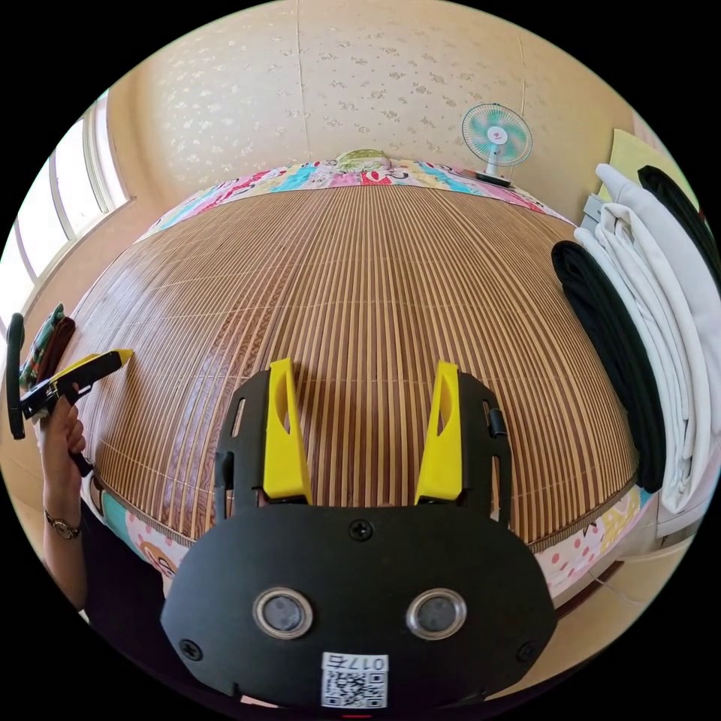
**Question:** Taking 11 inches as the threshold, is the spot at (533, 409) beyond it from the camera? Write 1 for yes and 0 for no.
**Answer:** 0

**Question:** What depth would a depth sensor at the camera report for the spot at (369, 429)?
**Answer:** 5 inches

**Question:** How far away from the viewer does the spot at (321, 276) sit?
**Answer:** 9 inches

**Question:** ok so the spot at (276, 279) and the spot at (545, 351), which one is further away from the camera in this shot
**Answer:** the spot at (276, 279)

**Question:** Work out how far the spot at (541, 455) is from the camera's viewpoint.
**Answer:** 5 inches

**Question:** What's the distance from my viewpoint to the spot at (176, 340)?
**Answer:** 7 inches

